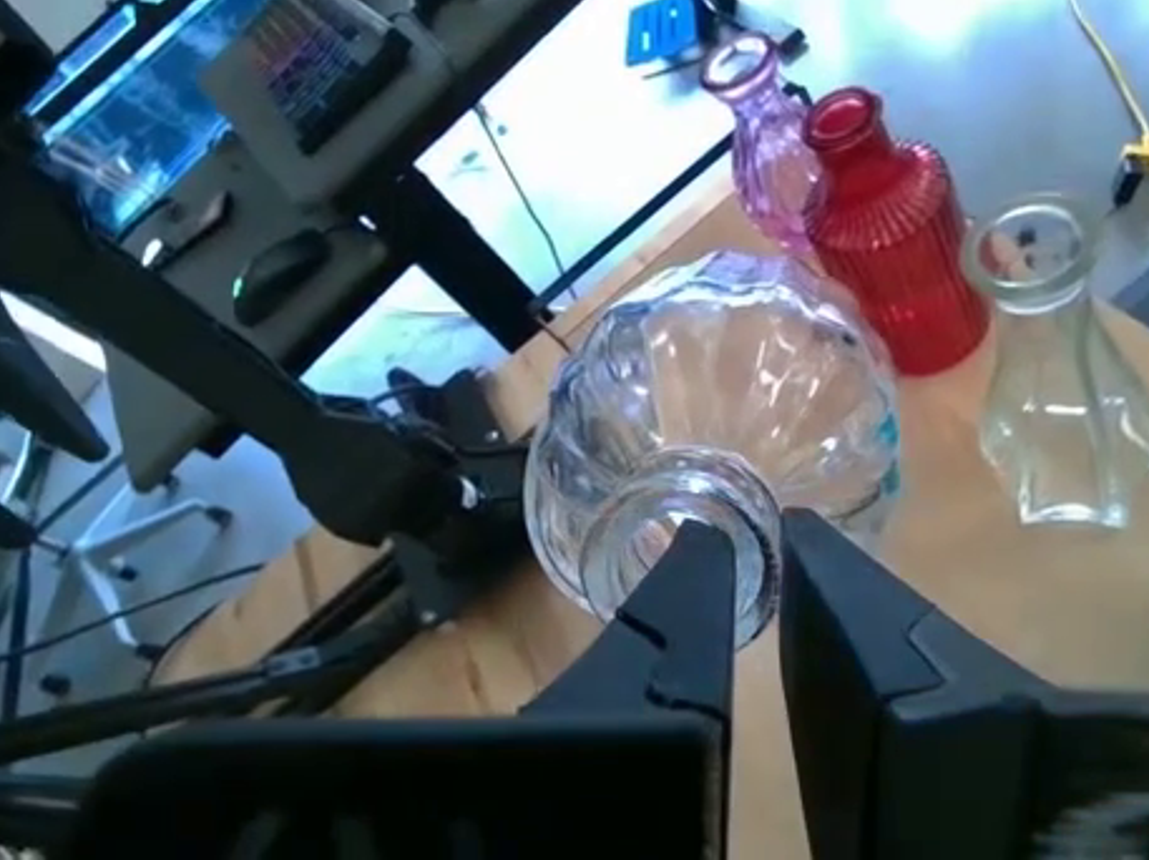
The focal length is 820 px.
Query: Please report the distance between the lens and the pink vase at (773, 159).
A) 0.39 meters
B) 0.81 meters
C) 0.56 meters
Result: A)
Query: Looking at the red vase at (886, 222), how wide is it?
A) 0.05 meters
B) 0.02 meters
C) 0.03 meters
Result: A)
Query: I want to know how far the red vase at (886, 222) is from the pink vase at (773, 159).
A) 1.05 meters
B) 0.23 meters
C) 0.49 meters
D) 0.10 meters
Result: D)
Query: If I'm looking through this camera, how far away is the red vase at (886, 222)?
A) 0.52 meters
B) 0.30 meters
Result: B)
